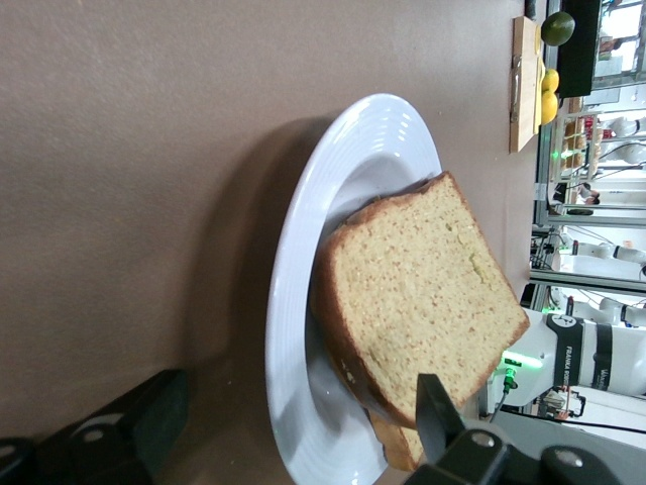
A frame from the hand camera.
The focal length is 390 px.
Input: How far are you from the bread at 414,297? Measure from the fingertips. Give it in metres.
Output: 0.074 m.
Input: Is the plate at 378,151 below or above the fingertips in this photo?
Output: Above.
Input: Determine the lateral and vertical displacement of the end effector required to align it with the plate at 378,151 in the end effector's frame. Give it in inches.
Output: 1.5 in to the right, 4.3 in up.
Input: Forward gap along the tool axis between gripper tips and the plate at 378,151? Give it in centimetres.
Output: 5.1 cm.
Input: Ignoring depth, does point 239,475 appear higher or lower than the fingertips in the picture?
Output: Lower.
